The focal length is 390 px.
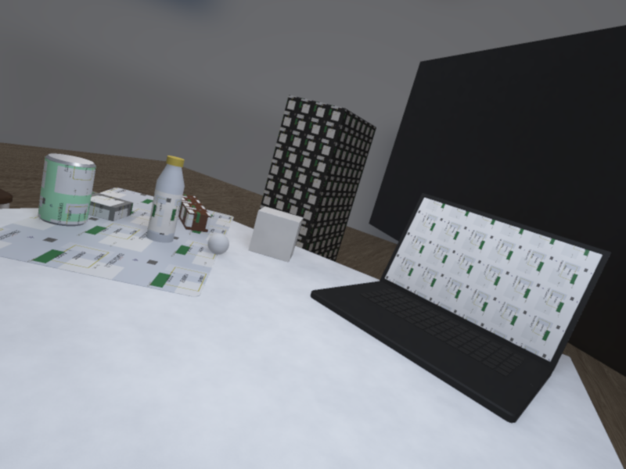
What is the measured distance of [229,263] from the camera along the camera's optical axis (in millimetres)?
710

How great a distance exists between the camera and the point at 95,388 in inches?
12.99

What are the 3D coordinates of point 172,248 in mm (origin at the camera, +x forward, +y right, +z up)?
(700, -252, -26)

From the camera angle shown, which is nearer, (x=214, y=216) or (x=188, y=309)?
(x=188, y=309)

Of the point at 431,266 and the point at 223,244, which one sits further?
the point at 431,266

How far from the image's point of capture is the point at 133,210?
2.833 feet

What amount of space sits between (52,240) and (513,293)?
2.484ft

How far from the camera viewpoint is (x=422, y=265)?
786mm

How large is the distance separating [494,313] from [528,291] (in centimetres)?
6.8

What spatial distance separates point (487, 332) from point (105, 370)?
0.600 m

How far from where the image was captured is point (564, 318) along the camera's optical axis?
629 millimetres

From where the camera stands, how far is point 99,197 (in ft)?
2.579

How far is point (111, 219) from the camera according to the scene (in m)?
0.753

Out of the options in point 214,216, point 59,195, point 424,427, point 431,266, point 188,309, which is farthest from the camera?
point 214,216

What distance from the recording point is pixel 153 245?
693 mm

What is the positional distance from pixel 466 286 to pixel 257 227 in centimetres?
42.5

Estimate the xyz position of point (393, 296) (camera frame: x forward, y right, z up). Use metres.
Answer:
(0.748, 0.154, -0.119)
